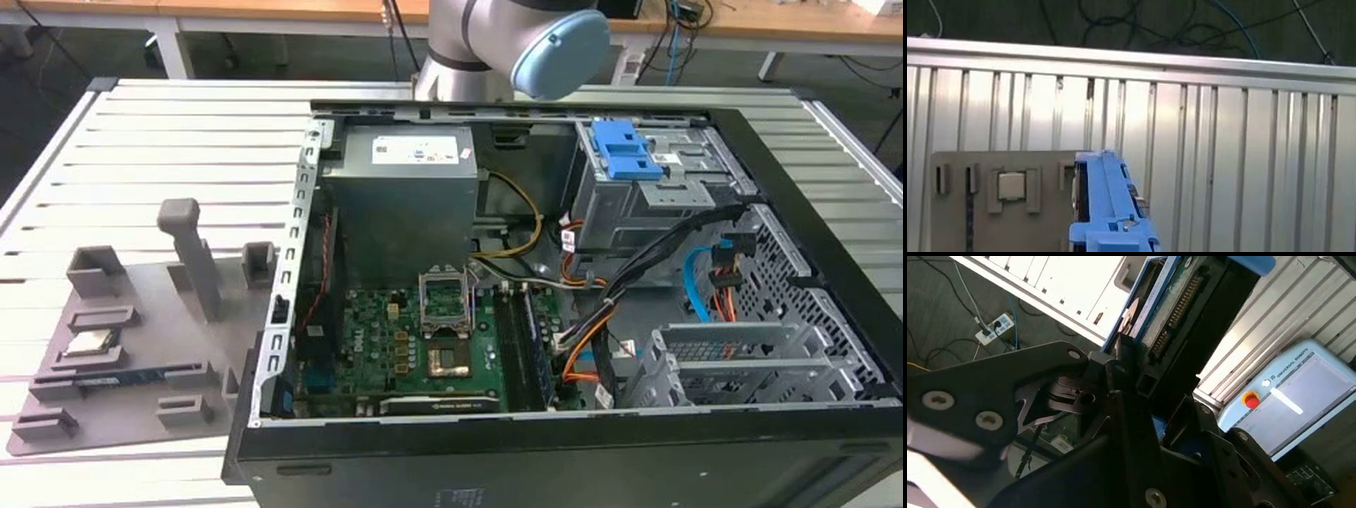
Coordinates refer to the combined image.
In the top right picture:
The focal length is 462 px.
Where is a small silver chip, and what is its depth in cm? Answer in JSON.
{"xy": [1010, 185], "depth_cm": 56.4}
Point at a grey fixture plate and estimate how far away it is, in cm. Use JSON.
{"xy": [1003, 233], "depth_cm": 57.0}
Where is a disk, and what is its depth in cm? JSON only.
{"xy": [1113, 245], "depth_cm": 11.6}
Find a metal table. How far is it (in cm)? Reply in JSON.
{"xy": [1269, 209], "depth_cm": 59.4}
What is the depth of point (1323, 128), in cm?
59.9
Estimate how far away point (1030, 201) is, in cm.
56.6
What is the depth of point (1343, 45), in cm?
147.6
